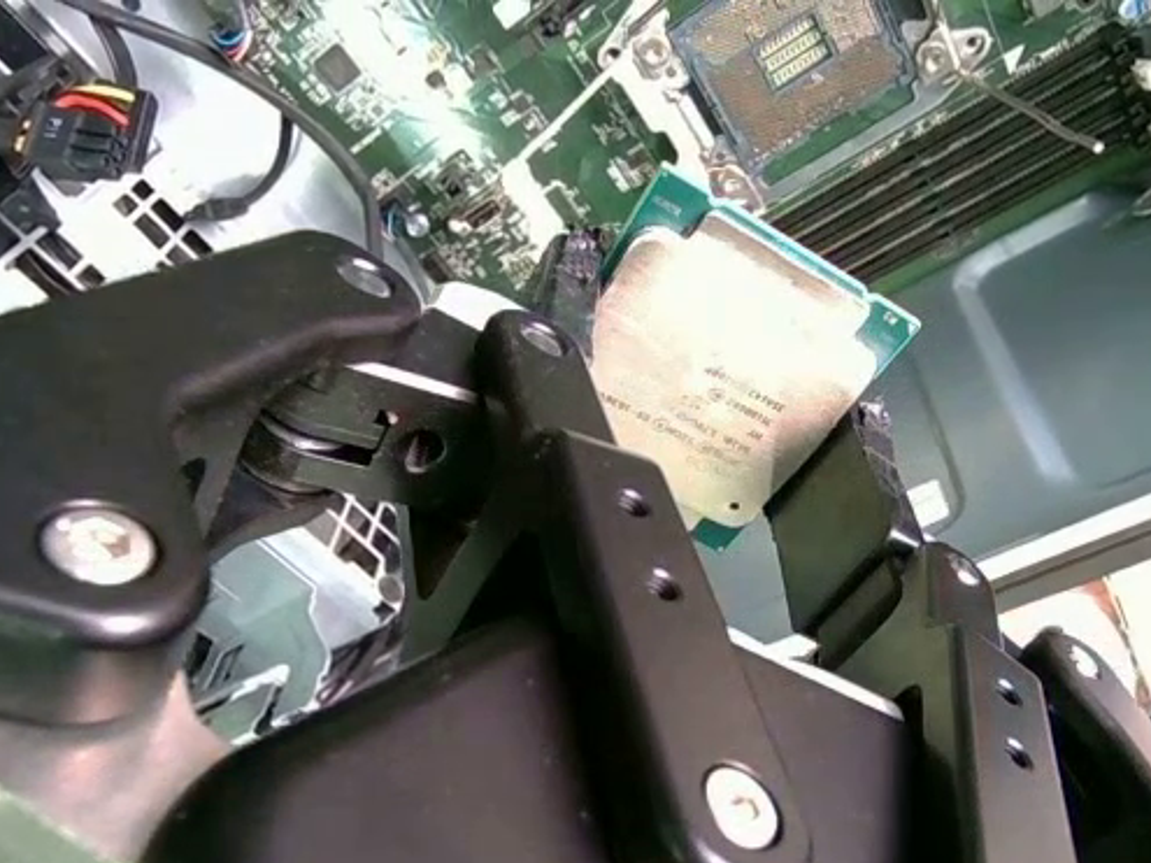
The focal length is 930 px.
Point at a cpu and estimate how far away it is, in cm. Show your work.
Location: (745, 375)
Endpoints: (603, 294), (823, 438)
Size in the image = sqrt((823 - 603)^2 + (438 - 294)^2) = 263 px
True size ≈ 4.3 cm
Depth = focal length * true size / size in the image = 930 * 4.3 / 263 = 15.2 cm
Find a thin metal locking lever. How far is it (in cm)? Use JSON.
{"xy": [1040, 112], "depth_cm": 28.2}
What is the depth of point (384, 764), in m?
0.066
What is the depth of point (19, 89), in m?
0.226
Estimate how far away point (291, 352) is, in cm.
9.4
